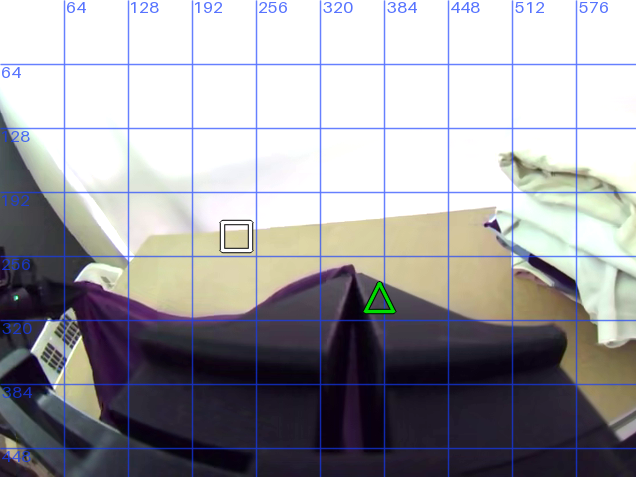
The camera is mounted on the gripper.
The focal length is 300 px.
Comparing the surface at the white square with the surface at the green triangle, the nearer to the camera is the surface at the green triangle.
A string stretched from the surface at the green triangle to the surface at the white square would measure 22 in.
